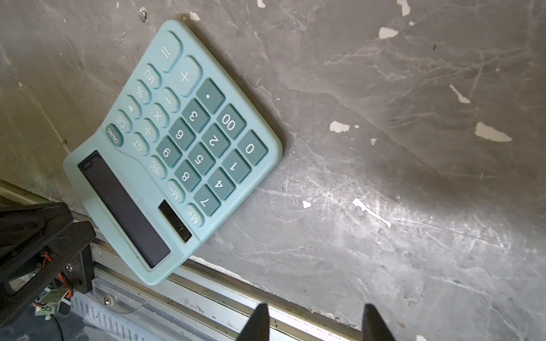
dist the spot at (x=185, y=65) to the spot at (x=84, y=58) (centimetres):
13.8
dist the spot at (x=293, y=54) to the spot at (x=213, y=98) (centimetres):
6.0
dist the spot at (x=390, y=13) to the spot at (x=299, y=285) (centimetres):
17.8
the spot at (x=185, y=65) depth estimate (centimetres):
19.2
